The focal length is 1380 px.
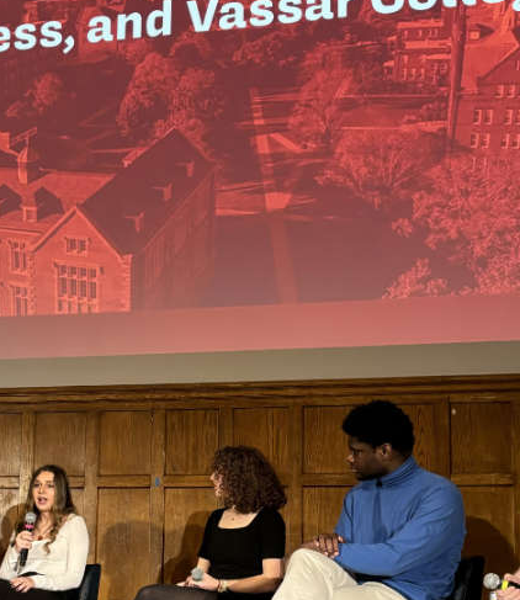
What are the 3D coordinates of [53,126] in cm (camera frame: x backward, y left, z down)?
(-617, 93, -79)

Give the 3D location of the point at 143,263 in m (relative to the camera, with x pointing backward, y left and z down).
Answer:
(-5.95, 0.51, -0.16)

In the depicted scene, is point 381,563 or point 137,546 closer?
point 381,563

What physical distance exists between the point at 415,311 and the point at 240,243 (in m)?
0.80

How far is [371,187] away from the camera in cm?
573

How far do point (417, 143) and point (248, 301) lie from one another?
960 mm

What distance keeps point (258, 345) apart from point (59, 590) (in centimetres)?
130

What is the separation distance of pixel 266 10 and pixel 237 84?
36 cm

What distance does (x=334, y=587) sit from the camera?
13.4 feet

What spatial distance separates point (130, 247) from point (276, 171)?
0.72m

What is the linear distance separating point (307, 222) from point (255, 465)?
1201mm

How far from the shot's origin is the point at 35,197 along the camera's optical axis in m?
6.13

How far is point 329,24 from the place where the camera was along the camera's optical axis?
590 cm

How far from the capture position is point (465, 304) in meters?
5.56

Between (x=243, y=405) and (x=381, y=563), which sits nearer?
(x=381, y=563)

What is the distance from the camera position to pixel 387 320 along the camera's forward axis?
5624 mm

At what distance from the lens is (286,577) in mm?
3972

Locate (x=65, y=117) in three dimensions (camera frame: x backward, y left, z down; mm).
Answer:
(-6168, 876, -823)

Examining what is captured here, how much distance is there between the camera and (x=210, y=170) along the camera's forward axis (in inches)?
233

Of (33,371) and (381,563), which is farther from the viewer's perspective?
(33,371)

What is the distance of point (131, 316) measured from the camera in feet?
19.5
